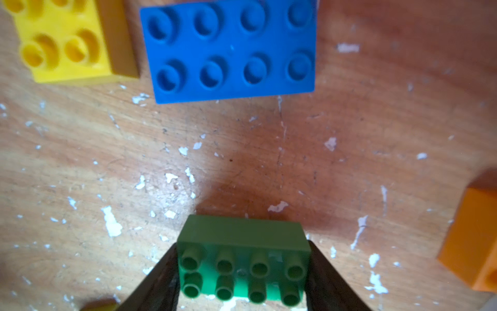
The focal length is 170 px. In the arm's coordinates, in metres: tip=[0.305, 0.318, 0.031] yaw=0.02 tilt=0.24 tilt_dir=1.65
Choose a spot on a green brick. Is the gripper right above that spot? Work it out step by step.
Green brick: pixel (237, 255)
Going straight down, the gripper lands at: (244, 251)
Offset right in the image ≈ -0.004 m
Offset up in the image ≈ 0.010 m, after correcting for the viewing angle (in raw pixels, the point is below the landing spot)
Image right, in the arm's axes = (cos(yaw), sin(yaw)) = (cos(0.02), sin(0.02)) = (1.000, 0.020)
Image up, in the arm's axes = (-sin(yaw), cos(yaw)) = (-0.020, 1.000)
Move = offset right × image right + offset up × image up = -0.004 × (1.000, 0.020) + 0.010 × (-0.020, 1.000) = (-0.004, 0.010) m
New position = tip + move = (0.305, 0.318) + (-0.004, 0.010) = (0.301, 0.328) m
Distance to move = √((-0.004)² + 0.010²) = 0.011 m
Lined up (within 0.02 m)? 0.011 < 0.02, so yes
